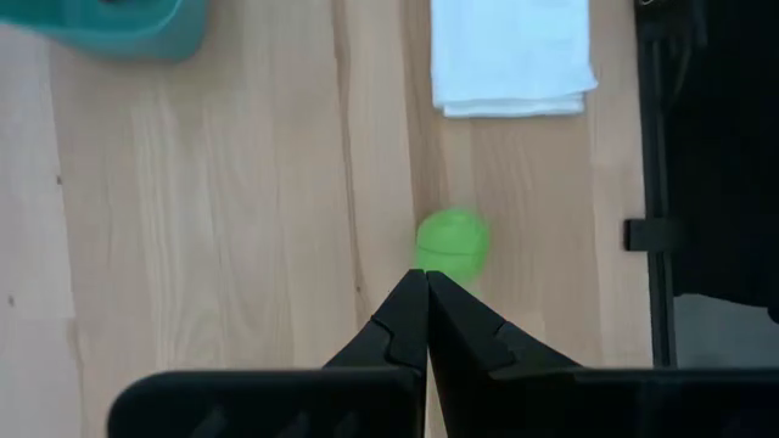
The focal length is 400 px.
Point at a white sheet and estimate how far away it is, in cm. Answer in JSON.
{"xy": [511, 55], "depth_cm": 27.3}
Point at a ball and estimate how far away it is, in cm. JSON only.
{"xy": [453, 240], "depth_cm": 24.5}
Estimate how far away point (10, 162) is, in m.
0.25
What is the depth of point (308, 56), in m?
0.27
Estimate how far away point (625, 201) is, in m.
0.30
